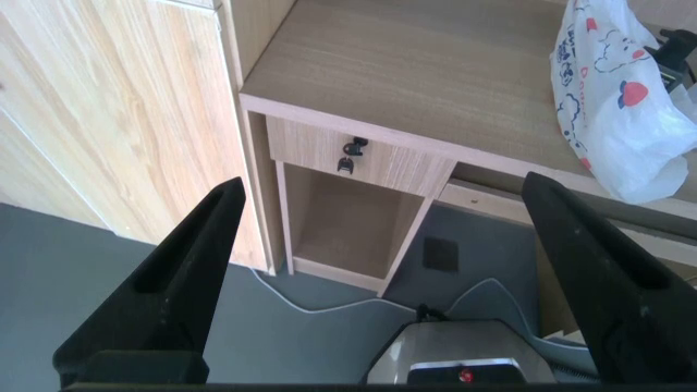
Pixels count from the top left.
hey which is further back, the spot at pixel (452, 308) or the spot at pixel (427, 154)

The spot at pixel (452, 308).

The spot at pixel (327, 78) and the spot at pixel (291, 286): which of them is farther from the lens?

The spot at pixel (291, 286).

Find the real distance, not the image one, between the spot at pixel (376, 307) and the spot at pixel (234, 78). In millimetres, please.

798mm.

